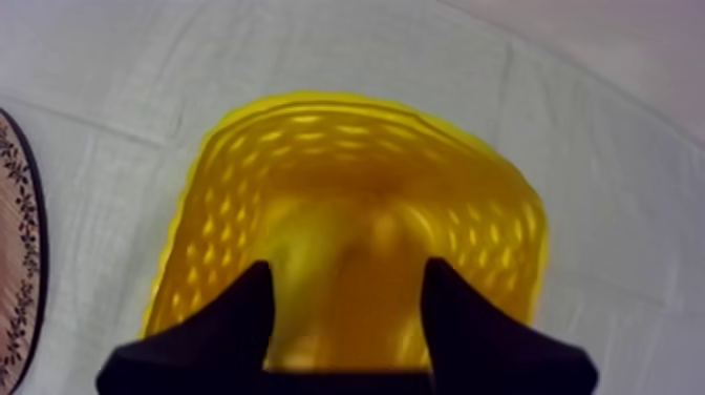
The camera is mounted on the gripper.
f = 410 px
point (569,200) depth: 304 mm.
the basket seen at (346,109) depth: 191 mm.
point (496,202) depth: 219 mm.
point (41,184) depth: 256 mm.
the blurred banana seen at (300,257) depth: 268 mm.
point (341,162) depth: 241 mm.
